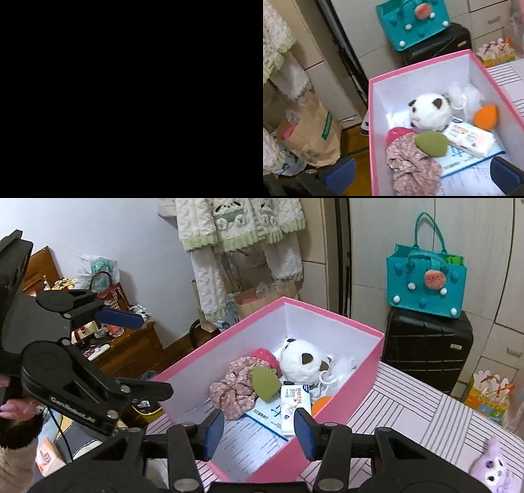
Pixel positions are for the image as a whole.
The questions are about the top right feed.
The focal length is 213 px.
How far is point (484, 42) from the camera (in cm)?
131.9
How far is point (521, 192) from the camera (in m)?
0.073
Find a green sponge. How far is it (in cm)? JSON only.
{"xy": [432, 144], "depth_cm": 32.3}
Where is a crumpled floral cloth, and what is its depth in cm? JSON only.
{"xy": [414, 172], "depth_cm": 32.0}
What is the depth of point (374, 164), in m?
0.272
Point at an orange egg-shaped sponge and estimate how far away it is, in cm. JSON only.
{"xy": [486, 118], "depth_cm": 34.3}
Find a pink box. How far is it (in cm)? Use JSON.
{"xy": [373, 149], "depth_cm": 28.9}
